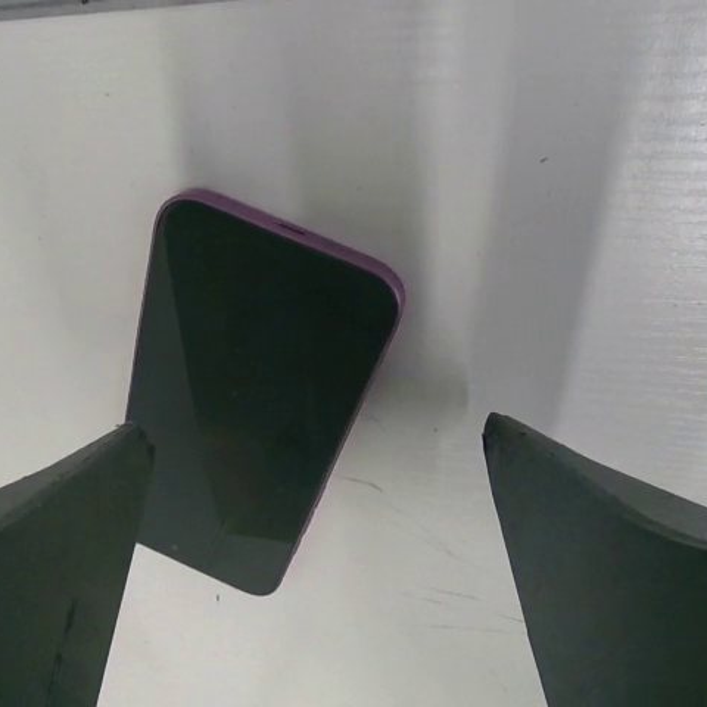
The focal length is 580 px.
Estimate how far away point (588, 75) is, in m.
0.116
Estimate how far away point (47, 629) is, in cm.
9.3
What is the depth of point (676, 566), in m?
0.069
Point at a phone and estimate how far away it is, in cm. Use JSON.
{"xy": [270, 320], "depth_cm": 16.1}
